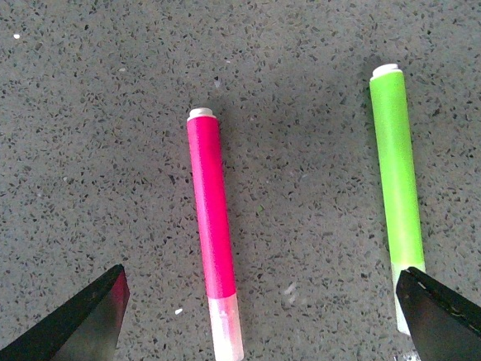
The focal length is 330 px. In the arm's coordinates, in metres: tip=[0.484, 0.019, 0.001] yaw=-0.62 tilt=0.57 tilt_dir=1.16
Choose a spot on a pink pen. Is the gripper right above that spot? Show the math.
Pink pen: at (202, 124)
Where the gripper would land: (261, 250)
Error right in the image ≈ -0.030 m
Error up in the image ≈ 0.062 m
Image right, in the arm's axes = (cos(yaw), sin(yaw)) = (cos(-0.62), sin(-0.62)) = (0.814, -0.581)
Image up, in the arm's axes = (-sin(yaw), cos(yaw)) = (0.581, 0.814)
Move = error right · image right + error up · image up = -0.030 · (0.814, -0.581) + 0.062 · (0.581, 0.814) = (0.012, 0.068) m
Target = tip + move = (0.484, 0.019) + (0.012, 0.068) = (0.496, 0.087) m
Length of the move = √(0.012² + 0.068²) = 0.069 m
Lined up (within 0.02 m)? 0.069 ≥ 0.02, so no
